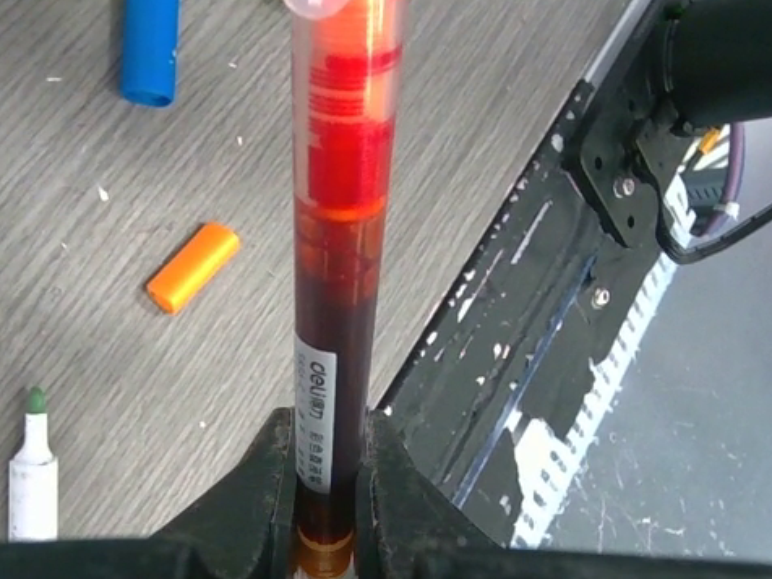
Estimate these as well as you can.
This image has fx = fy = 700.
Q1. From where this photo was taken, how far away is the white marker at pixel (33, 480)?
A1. 19.0 cm.

